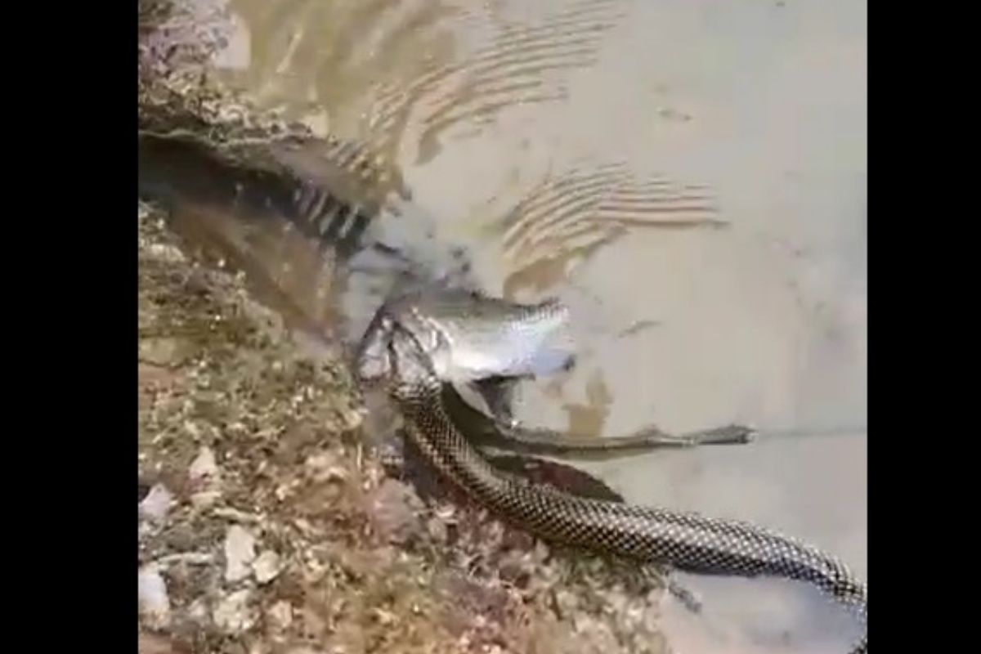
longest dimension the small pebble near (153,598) ~4 cm
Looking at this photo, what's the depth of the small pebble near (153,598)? ~128 cm
